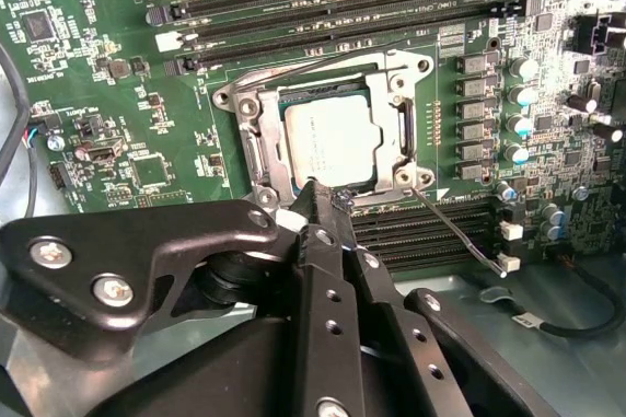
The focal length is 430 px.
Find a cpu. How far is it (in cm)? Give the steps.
Pixel: (333, 136)
Endpoints: (289, 149), (380, 133)
Apparent size = √((380 - 289)² + (149 - 133)²) = 92 px
Real size ≈ 4.4 cm
Distance from the camera = focal length · real size / apparent size = 430 · 4.4 / 92 = 20.6 cm
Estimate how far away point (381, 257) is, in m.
0.245
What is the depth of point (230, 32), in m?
0.188
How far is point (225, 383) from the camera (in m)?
0.070
